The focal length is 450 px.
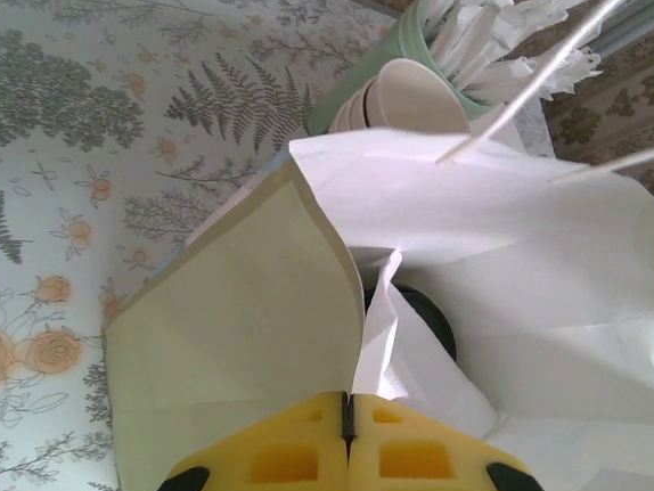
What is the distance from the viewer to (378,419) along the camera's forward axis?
0.08 metres

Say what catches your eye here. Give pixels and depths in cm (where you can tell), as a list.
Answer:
- cream paper cups (409, 95): 31.2 cm
- bag (244, 344)

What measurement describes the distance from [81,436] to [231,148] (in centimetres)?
24.6

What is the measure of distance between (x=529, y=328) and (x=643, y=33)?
68.8 centimetres

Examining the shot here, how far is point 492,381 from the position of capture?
0.28 meters

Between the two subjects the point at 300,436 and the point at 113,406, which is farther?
the point at 113,406

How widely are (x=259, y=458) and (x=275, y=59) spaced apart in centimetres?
44.1

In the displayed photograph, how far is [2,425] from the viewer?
0.26 metres

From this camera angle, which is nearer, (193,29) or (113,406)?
(113,406)

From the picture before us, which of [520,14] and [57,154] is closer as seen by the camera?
[520,14]

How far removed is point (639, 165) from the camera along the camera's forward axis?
0.69m

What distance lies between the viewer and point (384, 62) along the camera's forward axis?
35.7 centimetres

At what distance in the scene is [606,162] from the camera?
0.73 metres

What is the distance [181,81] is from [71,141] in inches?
4.29

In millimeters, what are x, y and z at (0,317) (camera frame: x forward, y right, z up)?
(273, -199, -44)

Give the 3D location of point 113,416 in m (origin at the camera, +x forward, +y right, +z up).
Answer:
(0.283, -0.136, -0.109)

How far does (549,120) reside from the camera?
0.82 meters

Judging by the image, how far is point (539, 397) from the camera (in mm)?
251
